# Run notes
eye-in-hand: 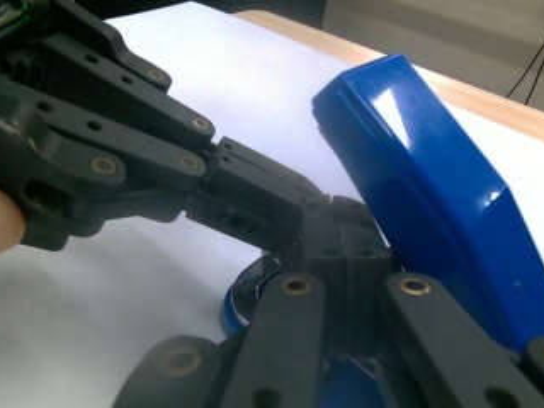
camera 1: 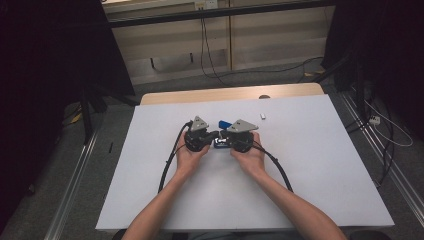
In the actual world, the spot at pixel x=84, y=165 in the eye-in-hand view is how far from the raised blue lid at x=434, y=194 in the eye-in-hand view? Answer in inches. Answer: My estimate is 2.8 in.
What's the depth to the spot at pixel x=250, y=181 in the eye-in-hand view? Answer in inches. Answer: The camera is 4.2 in from the spot at pixel x=250, y=181 in the eye-in-hand view.
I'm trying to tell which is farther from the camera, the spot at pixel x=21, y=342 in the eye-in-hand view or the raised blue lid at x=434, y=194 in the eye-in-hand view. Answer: I think the spot at pixel x=21, y=342 in the eye-in-hand view.
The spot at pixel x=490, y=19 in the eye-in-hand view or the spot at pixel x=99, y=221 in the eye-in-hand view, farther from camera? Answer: I'd go with the spot at pixel x=490, y=19 in the eye-in-hand view.
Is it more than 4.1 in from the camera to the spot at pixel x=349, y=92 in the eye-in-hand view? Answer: No.
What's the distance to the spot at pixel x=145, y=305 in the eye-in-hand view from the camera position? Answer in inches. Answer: Estimated at 5.8 in.
